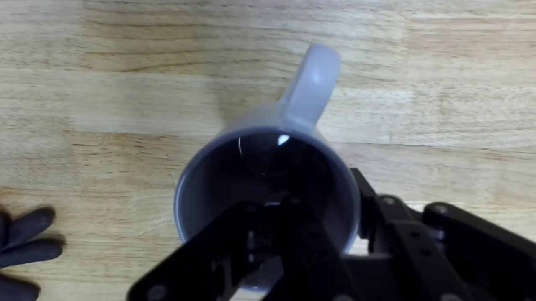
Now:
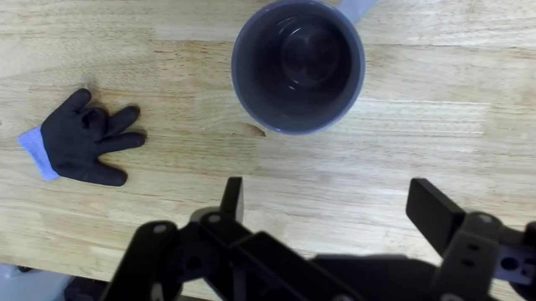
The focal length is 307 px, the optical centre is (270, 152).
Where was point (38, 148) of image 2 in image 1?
out of view
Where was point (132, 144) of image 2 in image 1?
[44, 256]
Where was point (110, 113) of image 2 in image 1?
[13, 216]
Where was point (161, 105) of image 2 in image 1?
[84, 206]
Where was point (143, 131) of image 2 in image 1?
[60, 236]
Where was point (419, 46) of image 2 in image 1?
[390, 145]
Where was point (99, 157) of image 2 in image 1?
[1, 269]
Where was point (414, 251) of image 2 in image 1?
out of view
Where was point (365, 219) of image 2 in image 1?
out of view
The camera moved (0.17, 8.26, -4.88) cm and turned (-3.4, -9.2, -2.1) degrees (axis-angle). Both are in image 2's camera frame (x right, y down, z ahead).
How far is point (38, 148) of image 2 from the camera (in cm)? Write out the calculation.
Match in image 1: out of view, so can't triangulate
Depth ≈ 41.5 cm
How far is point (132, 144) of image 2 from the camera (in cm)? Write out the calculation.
Match in image 1: (44, 256)
Lens distortion: small
With the camera's turn undone = (44, 256) rotated by (3.4, 9.2, 2.1) degrees = (113, 221)
Disparity in y = 221 - 144 = 77 px
Pixels from centre = 221 - 152 = 69 px
Depth = (focal length · move down - pixels from centre · move ahead) / disparity = (307 · 8.26 - 69 · (-4.88)) / 77 = (2535.82 - (-336.72)) / 77 = 2872.54 / 77 = 37.3 cm
